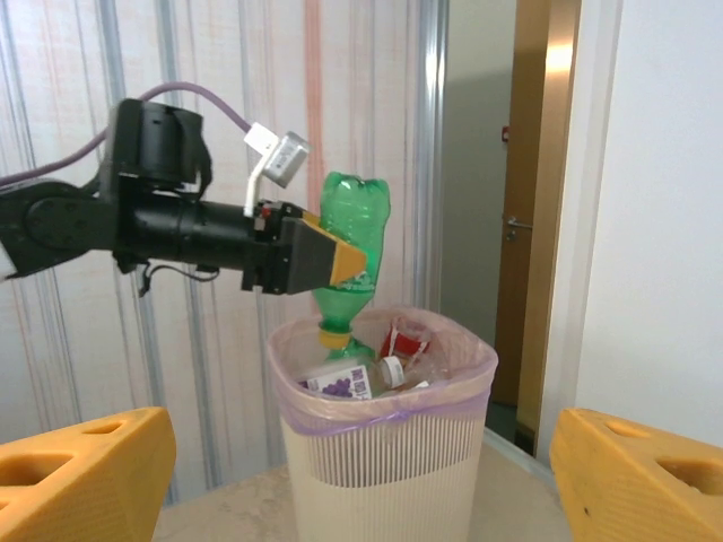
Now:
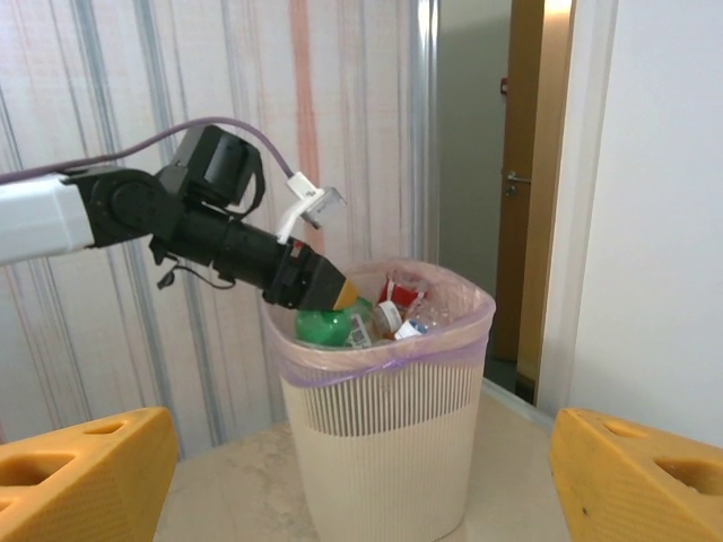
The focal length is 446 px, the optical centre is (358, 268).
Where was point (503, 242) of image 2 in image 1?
[503, 285]
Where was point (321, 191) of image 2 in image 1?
moved
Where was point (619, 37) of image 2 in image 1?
[616, 103]
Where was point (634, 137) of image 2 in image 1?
[632, 196]
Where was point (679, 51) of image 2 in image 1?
[673, 120]
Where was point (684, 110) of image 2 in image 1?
[678, 174]
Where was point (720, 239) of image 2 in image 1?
[717, 299]
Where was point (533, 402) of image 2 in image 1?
[533, 453]
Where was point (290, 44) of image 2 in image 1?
[305, 97]
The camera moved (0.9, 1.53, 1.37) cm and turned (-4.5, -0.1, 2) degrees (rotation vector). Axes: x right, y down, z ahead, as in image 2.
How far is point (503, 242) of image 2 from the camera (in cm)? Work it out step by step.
Match in image 1: (503, 285)
Lens distortion: small
Corrected for the turn = (503, 285) rotated by (4.5, 0.1, -2) degrees = (504, 245)
Shift in y = 245 − 242 = 3 px, too small to triangulate
Depth by eye ≈ 217.0 cm
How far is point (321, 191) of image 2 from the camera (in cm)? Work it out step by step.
Match in image 1: it moved, so can't triangulate
Depth by eye ≈ 45.1 cm
